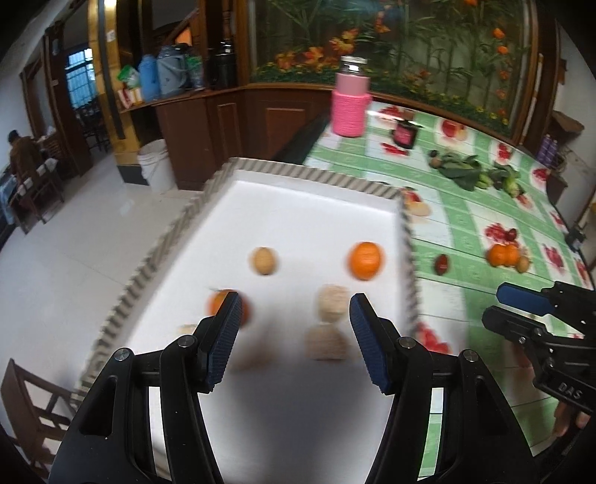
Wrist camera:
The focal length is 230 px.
The estimated depth of the small brown fruit at (263, 260) from the camera is 0.20 m.
The distance separating the small brown fruit at (263, 260) and the white tray at (260, 208) is roughly 0.09 m.
A string stretched from the white bucket at (156, 164) to the spot at (260, 427) would measure 1.82 m.
Going straight from the pink wrapped jar at (350, 100) to the dark jar at (405, 134) covers 0.15 m.
The distance from the camera to the white bucket at (156, 164) is 1.44 m.
In the depth comparison of the spot at (249, 89) and the dark jar at (405, 134), the closer one is the dark jar at (405, 134).
